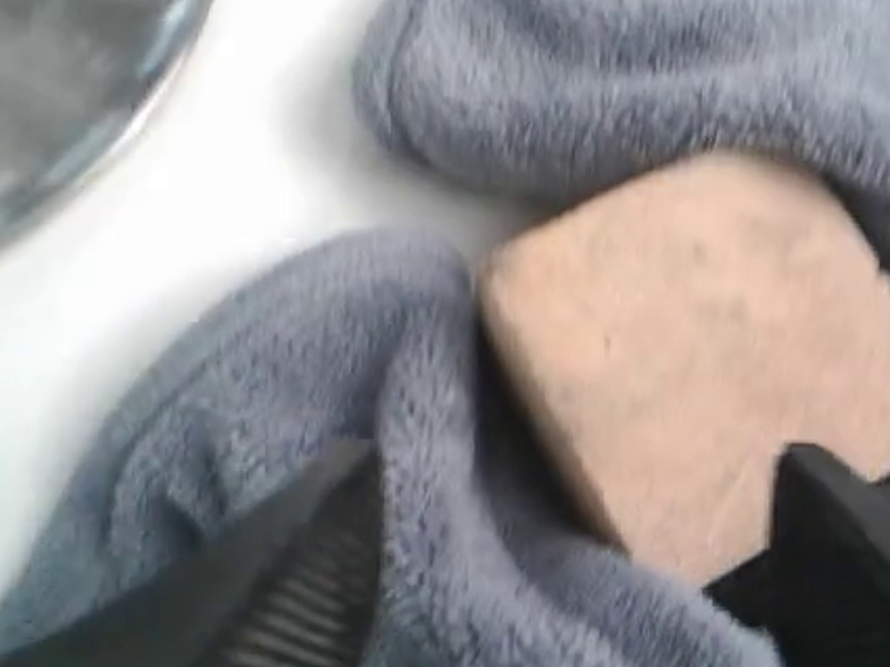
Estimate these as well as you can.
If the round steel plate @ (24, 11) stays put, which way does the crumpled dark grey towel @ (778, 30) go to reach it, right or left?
Left
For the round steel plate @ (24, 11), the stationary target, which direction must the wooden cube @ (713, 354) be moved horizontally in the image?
Left
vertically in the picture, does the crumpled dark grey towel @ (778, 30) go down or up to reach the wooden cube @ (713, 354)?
Down
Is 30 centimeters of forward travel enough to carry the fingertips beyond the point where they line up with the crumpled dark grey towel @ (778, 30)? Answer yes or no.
Yes
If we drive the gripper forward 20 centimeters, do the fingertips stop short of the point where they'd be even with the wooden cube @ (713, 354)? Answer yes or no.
No
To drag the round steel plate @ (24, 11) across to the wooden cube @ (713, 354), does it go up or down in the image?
Down
